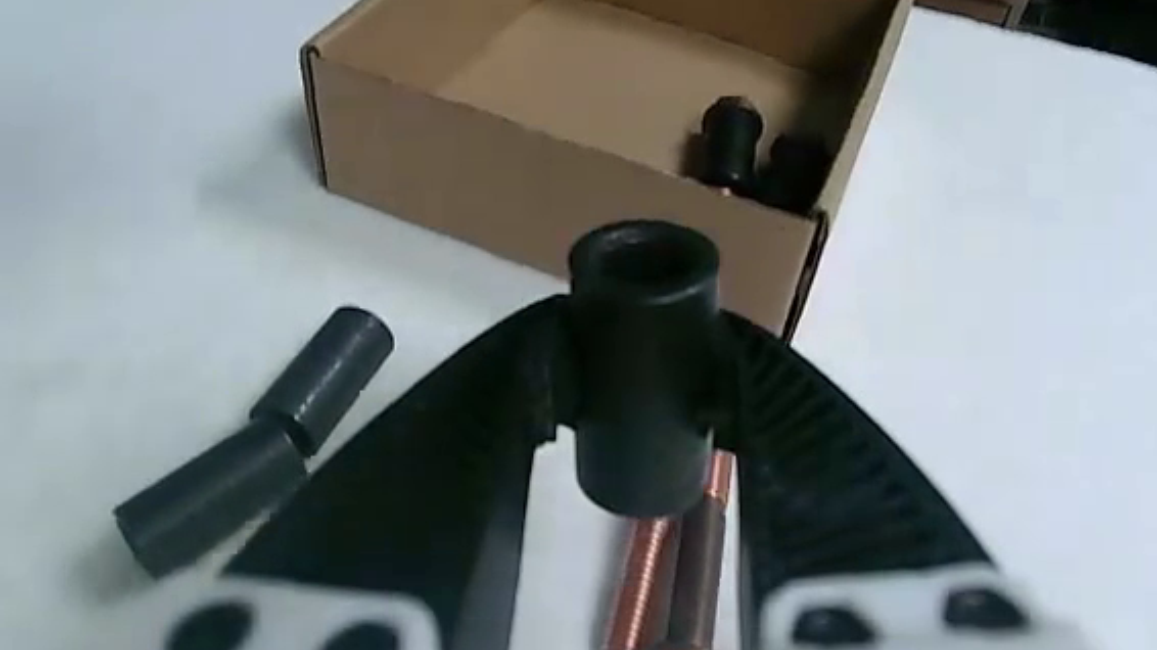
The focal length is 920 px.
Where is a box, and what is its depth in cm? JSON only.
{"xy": [616, 72], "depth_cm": 35.7}
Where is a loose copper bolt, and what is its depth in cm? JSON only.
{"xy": [665, 585], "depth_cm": 20.1}
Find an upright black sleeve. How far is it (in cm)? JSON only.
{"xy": [644, 319], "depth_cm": 11.6}
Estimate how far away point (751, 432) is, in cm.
10.5
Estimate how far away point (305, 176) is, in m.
0.293
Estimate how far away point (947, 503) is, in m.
0.092
